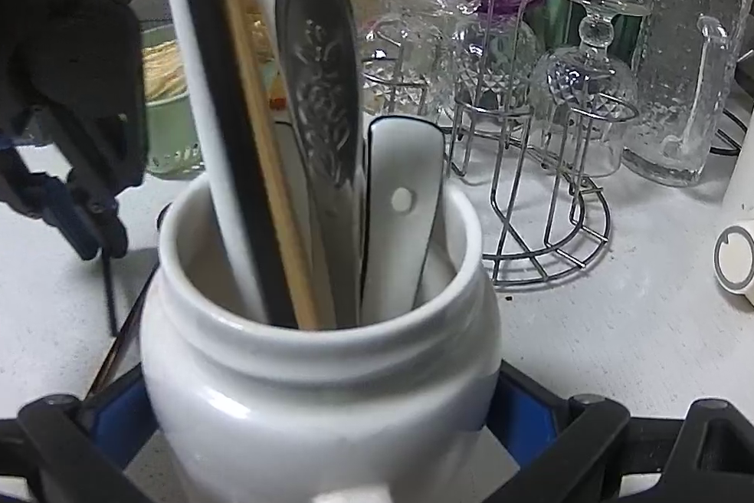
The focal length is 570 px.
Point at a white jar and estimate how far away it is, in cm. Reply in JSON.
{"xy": [282, 425], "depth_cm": 8.6}
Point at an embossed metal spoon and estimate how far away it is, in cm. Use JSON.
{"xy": [316, 34], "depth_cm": 9.0}
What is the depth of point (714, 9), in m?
0.273
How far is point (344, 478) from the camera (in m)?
0.088
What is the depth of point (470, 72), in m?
0.312
